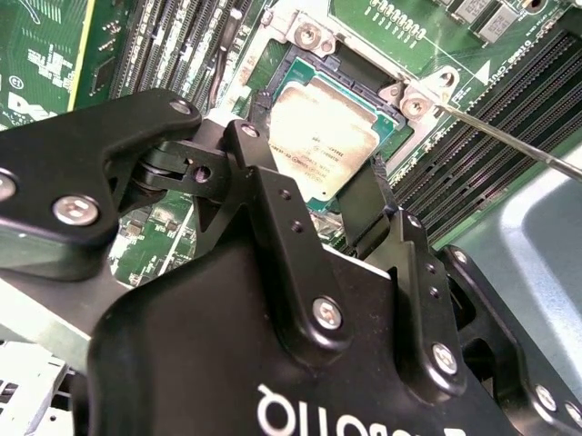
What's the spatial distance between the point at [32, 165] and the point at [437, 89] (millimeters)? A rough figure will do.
126 mm.
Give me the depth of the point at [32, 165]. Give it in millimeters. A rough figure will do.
65 mm.
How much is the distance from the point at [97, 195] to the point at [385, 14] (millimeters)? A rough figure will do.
104 mm.
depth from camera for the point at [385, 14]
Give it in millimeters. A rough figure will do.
116 mm.
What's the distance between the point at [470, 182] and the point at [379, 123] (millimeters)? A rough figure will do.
52 mm.
